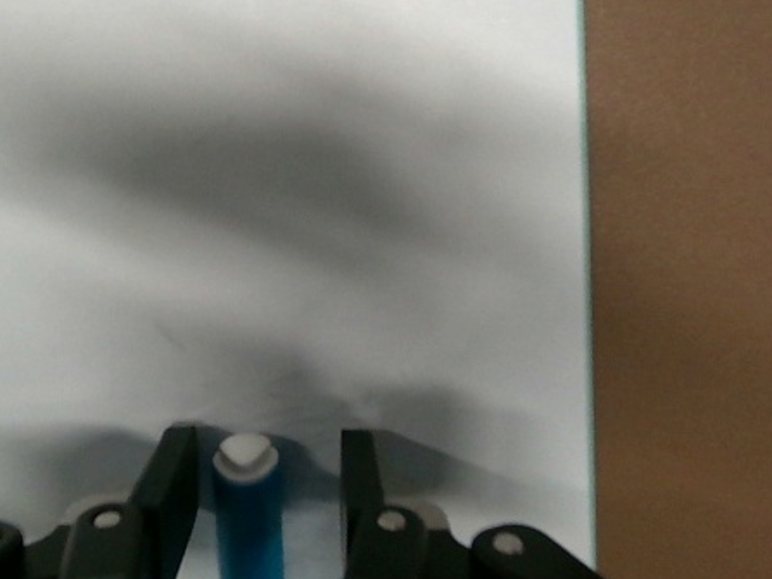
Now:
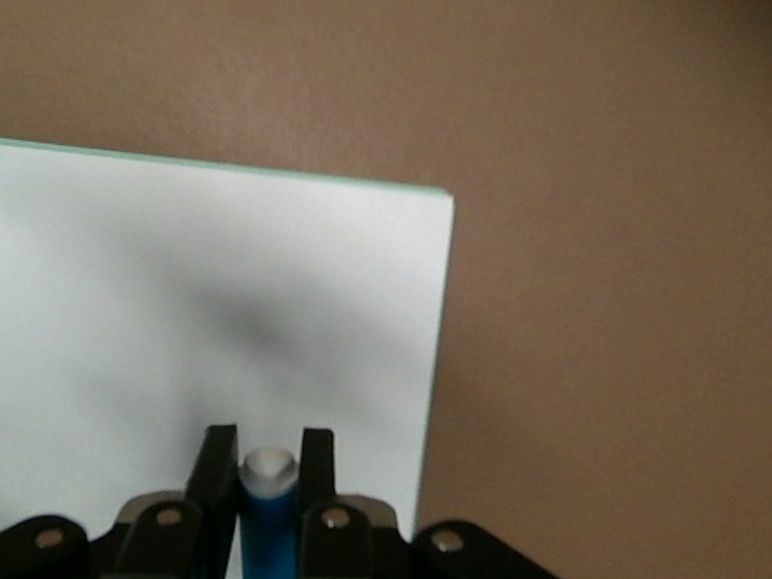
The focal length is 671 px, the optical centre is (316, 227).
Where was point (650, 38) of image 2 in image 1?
out of view
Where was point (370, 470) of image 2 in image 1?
[485, 360]
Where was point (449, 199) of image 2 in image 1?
out of view
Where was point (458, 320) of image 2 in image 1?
[618, 8]
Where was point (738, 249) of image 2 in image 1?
out of view
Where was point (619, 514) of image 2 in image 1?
out of view
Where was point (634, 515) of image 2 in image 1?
out of view
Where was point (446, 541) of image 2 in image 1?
on the gripper
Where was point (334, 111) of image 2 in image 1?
out of view
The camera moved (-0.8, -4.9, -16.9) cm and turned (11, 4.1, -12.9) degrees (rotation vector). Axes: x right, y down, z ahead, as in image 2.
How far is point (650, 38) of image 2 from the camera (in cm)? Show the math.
Match in image 1: out of view, so can't triangulate
Depth by eye ≈ 31.8 cm
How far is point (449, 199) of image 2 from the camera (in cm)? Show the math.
Match in image 1: out of view, so can't triangulate
Depth by eye ≈ 31.5 cm
